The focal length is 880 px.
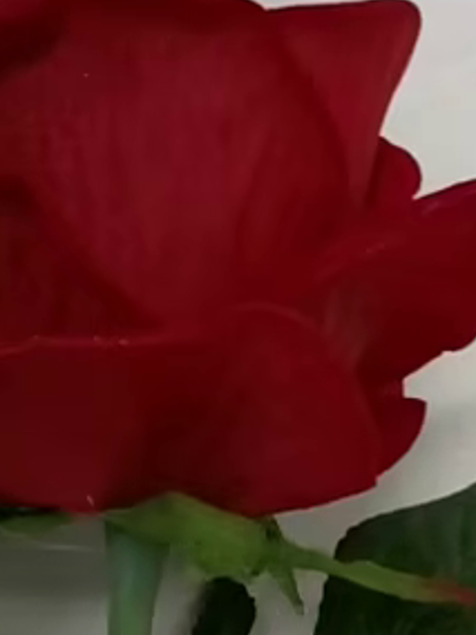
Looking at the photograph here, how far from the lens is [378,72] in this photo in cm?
10.4

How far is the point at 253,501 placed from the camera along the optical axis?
0.10 m

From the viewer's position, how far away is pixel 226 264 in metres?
0.09

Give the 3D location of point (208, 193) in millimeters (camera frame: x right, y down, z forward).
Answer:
(-3, -12, 90)

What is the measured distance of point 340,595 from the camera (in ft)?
0.41

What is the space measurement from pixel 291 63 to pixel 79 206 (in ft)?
0.09

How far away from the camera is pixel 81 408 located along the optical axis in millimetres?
87

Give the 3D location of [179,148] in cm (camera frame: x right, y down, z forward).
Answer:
(-0.6, -1.6, 9.1)

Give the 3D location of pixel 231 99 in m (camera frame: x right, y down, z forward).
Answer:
(-0.001, -0.021, 0.092)

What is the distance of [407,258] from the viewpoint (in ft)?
0.31

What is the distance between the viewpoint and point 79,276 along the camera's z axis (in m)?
0.09

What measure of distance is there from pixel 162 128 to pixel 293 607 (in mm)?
81

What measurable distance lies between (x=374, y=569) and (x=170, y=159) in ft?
0.20

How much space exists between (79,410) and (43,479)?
1.3 centimetres

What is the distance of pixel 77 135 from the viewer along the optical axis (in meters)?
0.09

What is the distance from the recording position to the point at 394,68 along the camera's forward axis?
0.351 ft

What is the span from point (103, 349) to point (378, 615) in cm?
6.3

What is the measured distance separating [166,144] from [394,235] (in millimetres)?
24
